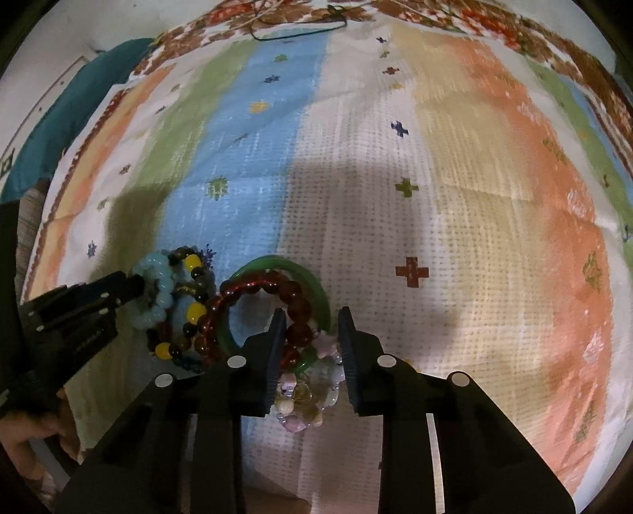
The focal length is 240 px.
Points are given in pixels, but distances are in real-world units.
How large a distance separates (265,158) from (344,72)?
0.155 meters

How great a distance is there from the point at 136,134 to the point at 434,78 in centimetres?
40.9

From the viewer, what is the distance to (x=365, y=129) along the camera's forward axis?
0.560 feet

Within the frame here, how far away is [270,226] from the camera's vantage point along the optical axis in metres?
0.159

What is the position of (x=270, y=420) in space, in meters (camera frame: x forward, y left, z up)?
(0.119, 0.027, -0.096)

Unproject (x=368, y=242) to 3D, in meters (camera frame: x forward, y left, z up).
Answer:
(0.144, -0.031, 0.009)

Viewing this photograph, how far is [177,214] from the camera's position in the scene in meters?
0.181

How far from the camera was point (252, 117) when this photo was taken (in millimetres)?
209

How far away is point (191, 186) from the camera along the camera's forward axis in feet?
0.614

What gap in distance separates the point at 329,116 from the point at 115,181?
0.277m

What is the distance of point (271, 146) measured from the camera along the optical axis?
7.17 inches

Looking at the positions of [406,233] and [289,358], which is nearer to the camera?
[289,358]

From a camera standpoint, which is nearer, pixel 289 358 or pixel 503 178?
pixel 289 358

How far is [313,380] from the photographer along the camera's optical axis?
12.2 cm

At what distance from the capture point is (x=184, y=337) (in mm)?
132

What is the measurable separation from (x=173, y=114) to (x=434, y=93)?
0.325 metres

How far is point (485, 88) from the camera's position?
18.6 centimetres

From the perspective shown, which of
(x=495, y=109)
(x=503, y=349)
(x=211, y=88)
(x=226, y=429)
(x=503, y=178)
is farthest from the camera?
(x=211, y=88)

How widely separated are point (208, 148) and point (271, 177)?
0.302 feet

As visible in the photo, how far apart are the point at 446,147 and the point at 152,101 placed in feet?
1.501

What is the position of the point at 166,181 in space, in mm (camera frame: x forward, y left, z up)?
(201, 149, 76)

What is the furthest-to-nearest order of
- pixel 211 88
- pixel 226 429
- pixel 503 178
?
pixel 211 88
pixel 503 178
pixel 226 429

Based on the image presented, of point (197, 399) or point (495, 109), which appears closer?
point (197, 399)
